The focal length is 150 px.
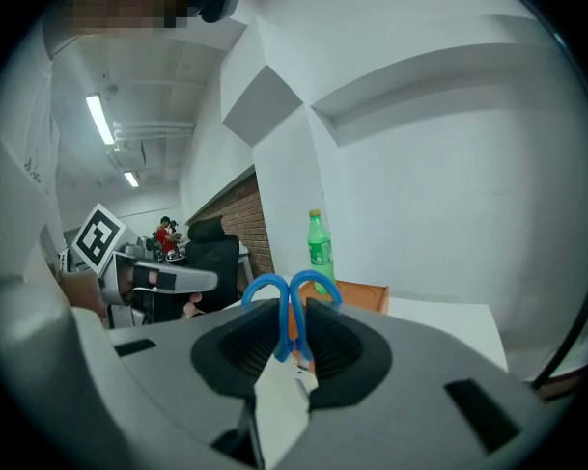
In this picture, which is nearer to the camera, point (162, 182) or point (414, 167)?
point (414, 167)

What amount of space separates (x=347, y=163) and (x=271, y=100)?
41.1cm

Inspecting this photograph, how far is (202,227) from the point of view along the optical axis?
36.81 inches

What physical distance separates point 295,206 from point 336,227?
187 mm

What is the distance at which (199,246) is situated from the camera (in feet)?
3.13

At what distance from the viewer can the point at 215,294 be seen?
2.998 ft

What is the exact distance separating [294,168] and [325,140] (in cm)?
17.0

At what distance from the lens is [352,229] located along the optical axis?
62.9cm

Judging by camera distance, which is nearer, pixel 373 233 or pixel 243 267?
pixel 373 233

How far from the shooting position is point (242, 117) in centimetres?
54.6

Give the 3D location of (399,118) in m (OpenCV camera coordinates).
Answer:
(0.391, -0.427, 0.374)

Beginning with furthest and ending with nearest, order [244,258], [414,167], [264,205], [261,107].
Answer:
[244,258]
[264,205]
[261,107]
[414,167]

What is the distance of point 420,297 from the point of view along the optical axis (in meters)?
0.47

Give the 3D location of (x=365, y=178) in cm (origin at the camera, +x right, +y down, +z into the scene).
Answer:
(29.3, -23.1, 53.5)

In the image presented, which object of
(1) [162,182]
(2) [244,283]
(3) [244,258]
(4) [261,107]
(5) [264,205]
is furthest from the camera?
(1) [162,182]

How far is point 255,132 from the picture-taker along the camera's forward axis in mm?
622

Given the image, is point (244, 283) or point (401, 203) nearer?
point (401, 203)

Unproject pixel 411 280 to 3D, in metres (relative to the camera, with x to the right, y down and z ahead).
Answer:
(0.482, 0.190, 0.490)

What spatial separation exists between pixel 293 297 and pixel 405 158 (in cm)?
59.7

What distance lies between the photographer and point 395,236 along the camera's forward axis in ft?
1.67

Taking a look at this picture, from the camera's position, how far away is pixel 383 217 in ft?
1.72

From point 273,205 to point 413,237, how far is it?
0.62 meters

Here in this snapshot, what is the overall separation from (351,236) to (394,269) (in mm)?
232
